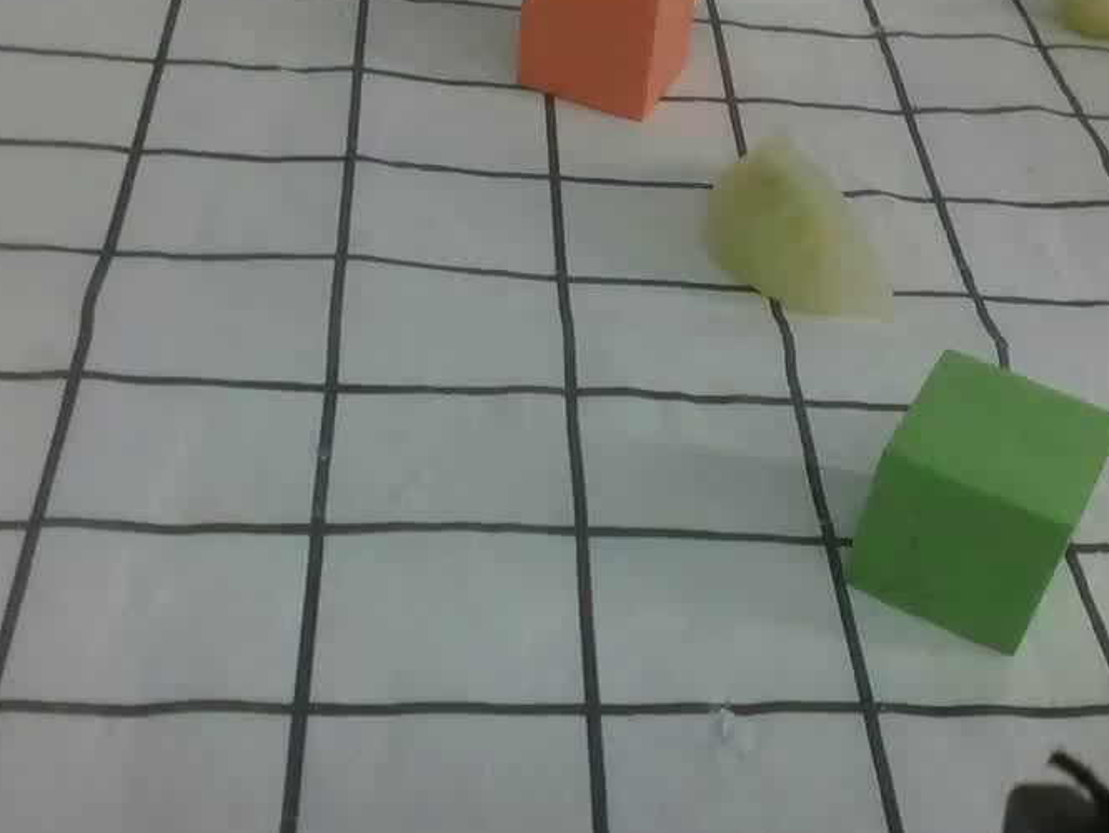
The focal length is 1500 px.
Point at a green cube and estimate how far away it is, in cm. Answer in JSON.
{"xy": [978, 502], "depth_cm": 25.4}
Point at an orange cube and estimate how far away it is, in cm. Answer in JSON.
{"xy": [608, 10], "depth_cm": 36.6}
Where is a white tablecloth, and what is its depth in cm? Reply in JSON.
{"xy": [60, 597], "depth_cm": 25.4}
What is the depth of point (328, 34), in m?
0.395
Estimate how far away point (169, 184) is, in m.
0.339
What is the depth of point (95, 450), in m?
0.279
